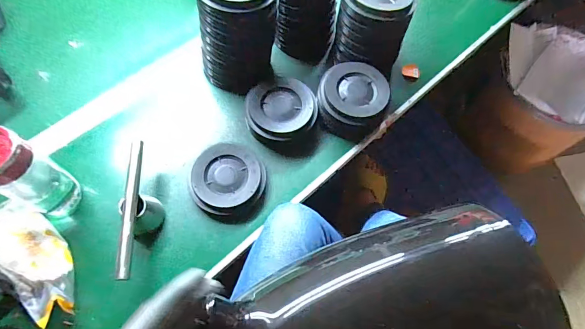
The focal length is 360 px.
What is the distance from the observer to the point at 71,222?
570 millimetres

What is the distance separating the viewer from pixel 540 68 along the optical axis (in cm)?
130.0

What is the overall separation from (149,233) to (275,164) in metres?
0.224

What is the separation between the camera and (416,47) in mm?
931

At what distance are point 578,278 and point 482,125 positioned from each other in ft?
2.426

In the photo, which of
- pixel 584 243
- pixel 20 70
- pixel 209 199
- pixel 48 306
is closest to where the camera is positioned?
pixel 48 306

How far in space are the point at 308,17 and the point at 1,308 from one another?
657mm

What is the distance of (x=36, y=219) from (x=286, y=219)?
1.224ft

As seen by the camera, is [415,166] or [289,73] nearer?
[289,73]

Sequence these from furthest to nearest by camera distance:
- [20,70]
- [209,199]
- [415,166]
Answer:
1. [415,166]
2. [20,70]
3. [209,199]

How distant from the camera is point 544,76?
4.263ft

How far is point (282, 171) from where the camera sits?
61.5 cm

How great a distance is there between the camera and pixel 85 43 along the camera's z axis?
740 millimetres

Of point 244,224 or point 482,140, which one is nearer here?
point 244,224

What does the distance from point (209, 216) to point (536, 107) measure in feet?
3.518

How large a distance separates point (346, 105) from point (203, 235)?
1.042 feet

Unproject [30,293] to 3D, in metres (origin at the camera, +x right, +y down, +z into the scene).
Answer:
(-0.337, 0.166, 0.466)

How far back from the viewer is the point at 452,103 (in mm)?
1097

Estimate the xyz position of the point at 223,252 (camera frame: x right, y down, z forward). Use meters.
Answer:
(-0.109, 0.140, 0.574)

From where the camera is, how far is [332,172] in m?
0.625

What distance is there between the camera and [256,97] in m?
0.624

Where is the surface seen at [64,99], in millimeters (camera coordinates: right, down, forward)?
(-447, -128, 710)

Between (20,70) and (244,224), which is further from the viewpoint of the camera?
(20,70)
